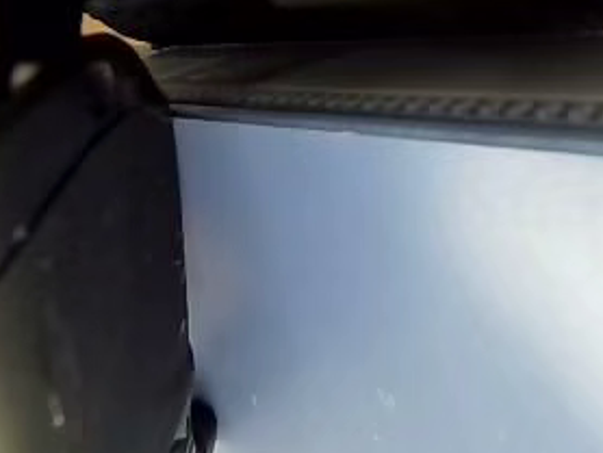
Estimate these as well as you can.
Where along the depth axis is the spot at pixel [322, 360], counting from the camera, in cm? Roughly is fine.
Approx. 8 cm.
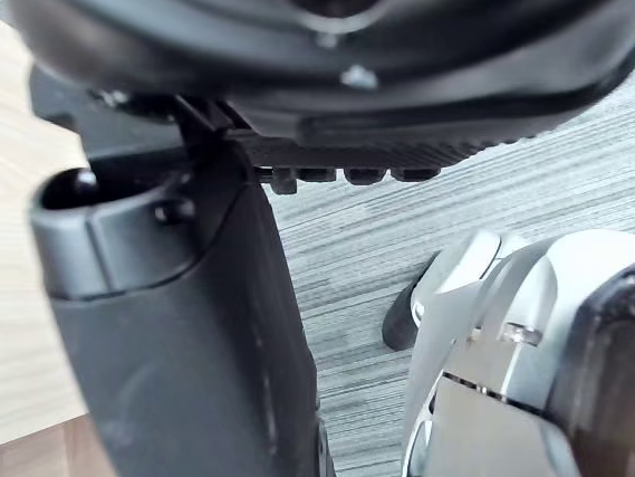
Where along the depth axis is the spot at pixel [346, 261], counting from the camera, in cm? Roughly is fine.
Approx. 62 cm.
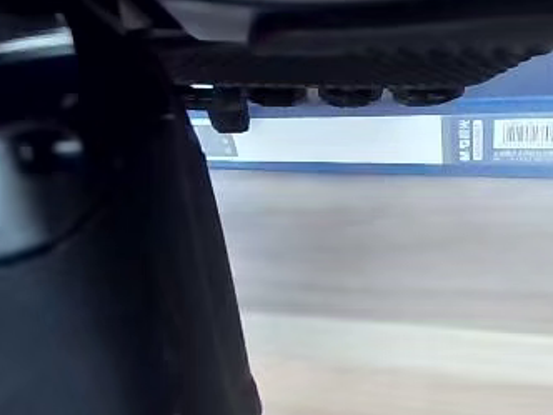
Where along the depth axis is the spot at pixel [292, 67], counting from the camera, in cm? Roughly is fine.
Approx. 7 cm.
